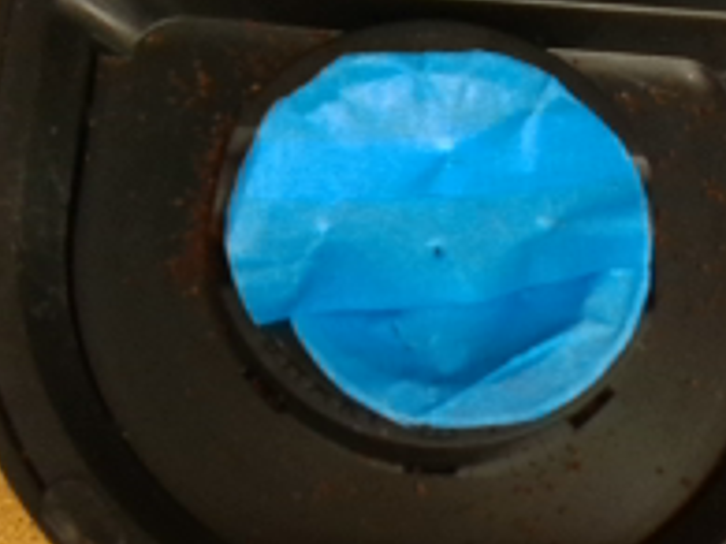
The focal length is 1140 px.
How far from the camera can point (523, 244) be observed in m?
0.143

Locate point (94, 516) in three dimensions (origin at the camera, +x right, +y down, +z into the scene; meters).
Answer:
(-0.030, 0.027, 0.129)

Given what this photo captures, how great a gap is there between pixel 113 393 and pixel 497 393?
0.154 feet

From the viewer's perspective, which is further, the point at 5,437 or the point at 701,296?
the point at 701,296

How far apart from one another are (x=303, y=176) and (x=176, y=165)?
0.020m

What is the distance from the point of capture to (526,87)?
0.150 meters

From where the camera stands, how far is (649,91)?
16.3 centimetres

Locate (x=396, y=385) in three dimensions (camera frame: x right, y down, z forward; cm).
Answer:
(0.4, 1.4, 13.6)

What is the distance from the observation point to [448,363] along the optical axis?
13.7cm

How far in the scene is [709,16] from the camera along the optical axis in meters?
0.156

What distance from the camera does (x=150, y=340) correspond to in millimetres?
145

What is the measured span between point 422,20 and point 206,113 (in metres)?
0.032

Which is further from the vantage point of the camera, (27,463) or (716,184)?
(716,184)

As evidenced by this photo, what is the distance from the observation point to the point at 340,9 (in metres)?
0.158

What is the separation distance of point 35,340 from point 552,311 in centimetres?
6.2

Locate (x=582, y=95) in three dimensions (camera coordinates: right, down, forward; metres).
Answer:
(0.030, -0.024, 0.152)

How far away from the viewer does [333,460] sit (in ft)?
0.465

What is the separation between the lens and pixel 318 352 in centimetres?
13.5

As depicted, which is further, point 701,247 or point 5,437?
point 701,247
